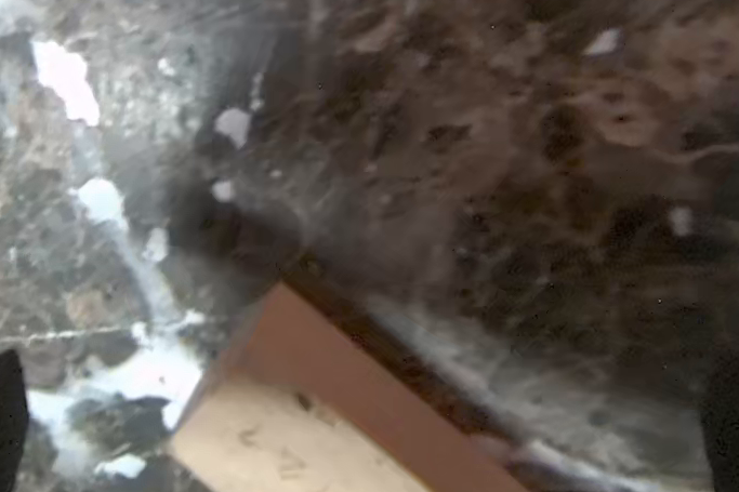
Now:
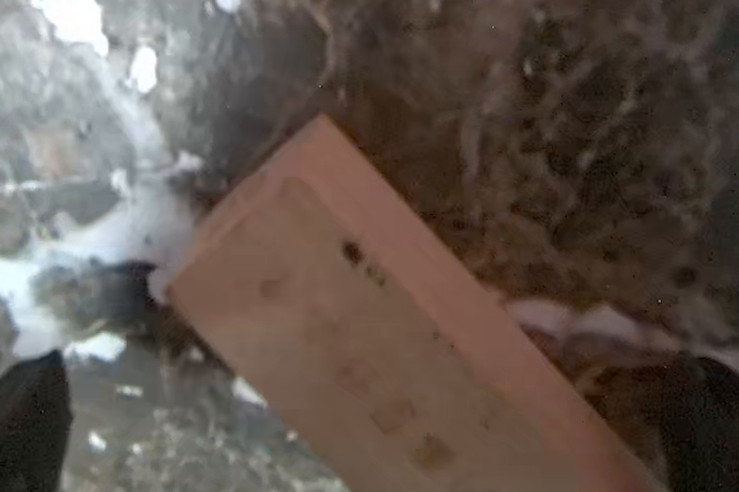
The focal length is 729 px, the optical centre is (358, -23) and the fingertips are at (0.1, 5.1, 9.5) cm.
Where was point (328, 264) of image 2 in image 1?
[288, 409]
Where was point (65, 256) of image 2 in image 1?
[95, 391]
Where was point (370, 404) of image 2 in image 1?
out of view
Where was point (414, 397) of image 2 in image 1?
out of view
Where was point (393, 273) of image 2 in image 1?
[341, 415]
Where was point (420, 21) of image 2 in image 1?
[374, 211]
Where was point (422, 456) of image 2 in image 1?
out of view
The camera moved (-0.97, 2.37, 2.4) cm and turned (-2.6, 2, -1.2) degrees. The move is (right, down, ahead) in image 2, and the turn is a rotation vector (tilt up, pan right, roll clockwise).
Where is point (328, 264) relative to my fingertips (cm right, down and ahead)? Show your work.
Same point in image 1: (288, 409)
Lens distortion: small, but non-square pixels can throw off triangulation
Estimated depth ≈ 8.4 cm
Right of the camera ≈ -0.3 cm
Down from the camera ≈ 3.1 cm
Offset = (right, down, depth) − fingertips = (-0.3, 3.1, 8.4) − (0.1, 5.1, 9.5) = (-0.4, -2.0, -1.1) cm
Is that point where the fingertips would close? no
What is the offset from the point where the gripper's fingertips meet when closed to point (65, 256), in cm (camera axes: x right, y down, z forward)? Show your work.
Same point in image 1: (95, 391)
Lens distortion: small, but non-square pixels can throw off triangulation
Estimated depth ≈ 10.7 cm
Right of the camera ≈ -4.3 cm
Down from the camera ≈ 3.8 cm
Offset = (right, down, depth) − fingertips = (-4.3, 3.8, 10.7) − (0.1, 5.1, 9.5) = (-4.4, -1.3, 1.2) cm
Is that point where the fingertips would close? no
